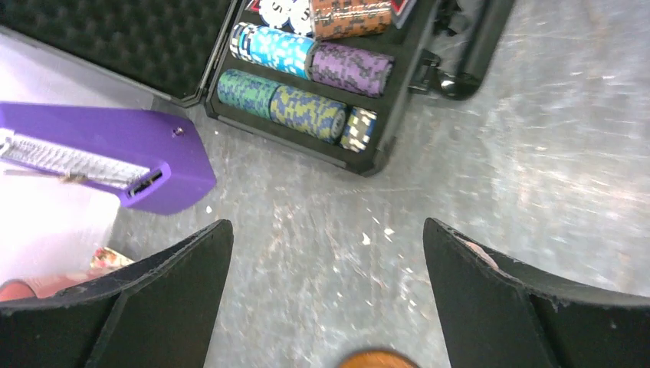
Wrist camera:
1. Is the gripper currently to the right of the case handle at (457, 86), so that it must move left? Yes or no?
no
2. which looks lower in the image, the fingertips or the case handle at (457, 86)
the fingertips
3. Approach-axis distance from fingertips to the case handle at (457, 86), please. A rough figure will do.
around 7 in
